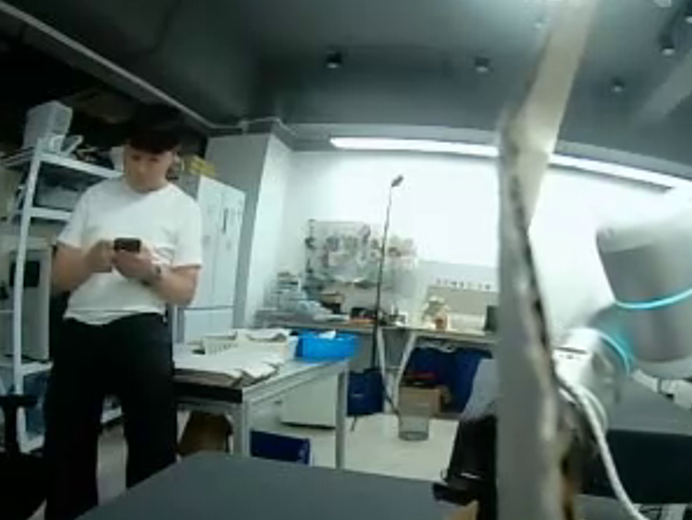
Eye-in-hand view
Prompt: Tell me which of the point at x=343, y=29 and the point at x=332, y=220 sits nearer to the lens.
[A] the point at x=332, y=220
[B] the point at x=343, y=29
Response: [B]

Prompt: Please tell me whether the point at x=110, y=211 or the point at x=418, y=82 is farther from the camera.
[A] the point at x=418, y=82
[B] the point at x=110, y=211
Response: [A]

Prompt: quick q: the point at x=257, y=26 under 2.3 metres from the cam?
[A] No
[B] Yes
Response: [A]

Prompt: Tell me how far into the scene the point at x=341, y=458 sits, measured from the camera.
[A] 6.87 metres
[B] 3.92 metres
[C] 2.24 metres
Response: [C]

